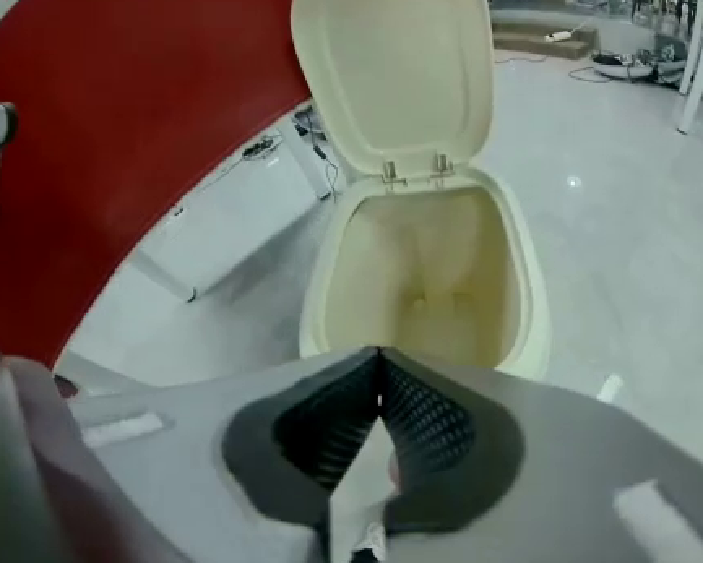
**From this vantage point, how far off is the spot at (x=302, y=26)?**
around 0.156 m

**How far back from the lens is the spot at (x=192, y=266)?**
around 1.142 m

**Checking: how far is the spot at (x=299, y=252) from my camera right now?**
around 0.916 m

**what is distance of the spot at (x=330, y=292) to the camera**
around 0.267 m

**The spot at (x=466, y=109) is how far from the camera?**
around 0.198 m

